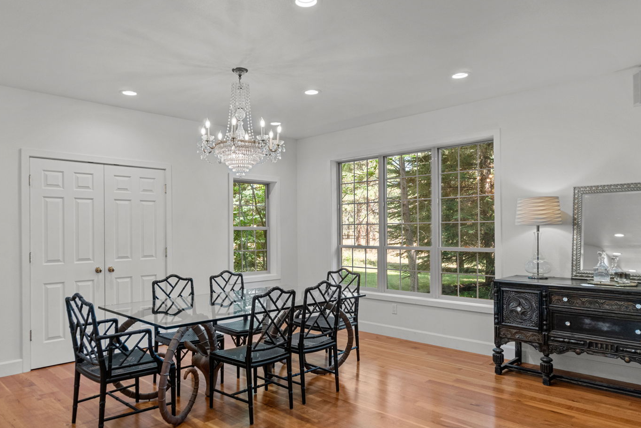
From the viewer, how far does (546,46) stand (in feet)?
12.2

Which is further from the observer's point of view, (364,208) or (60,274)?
(364,208)

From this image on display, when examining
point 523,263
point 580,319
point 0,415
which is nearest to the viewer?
point 0,415

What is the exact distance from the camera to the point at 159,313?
11.7 feet

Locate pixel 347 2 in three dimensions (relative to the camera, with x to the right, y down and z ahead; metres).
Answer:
(0.15, -1.25, 2.94)

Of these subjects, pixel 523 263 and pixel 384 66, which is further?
pixel 523 263

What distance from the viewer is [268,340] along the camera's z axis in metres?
3.56

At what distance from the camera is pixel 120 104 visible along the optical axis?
507cm

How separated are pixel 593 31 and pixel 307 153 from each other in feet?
13.4

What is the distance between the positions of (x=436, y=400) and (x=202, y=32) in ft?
10.5

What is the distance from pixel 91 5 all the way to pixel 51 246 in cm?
266

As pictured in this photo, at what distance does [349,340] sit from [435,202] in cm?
208

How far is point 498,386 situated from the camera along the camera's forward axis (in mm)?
4129

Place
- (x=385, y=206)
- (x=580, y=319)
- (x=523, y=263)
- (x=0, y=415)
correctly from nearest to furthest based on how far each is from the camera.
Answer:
(x=0, y=415) < (x=580, y=319) < (x=523, y=263) < (x=385, y=206)

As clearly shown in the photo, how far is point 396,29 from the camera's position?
3.37 metres

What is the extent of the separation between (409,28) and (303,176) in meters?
3.87

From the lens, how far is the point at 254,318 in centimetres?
355

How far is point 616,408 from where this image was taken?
3692 mm

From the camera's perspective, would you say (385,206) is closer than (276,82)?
No

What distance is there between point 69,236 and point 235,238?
2231 millimetres

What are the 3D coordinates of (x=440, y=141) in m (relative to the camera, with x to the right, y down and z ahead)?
(1.32, -0.80, 5.54)

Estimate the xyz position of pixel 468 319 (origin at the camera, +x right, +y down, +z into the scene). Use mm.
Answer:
(1578, 1138, 5289)

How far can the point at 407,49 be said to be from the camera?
12.3 feet
